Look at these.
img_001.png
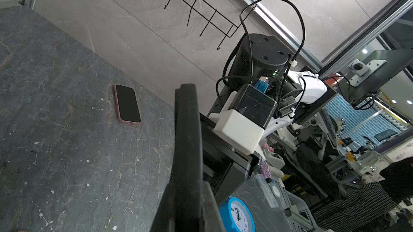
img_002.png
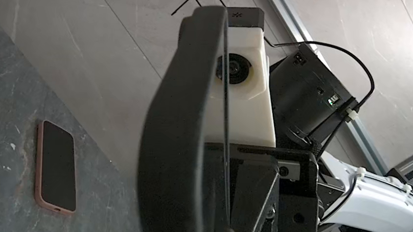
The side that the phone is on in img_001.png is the left.
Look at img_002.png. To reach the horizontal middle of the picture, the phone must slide right.
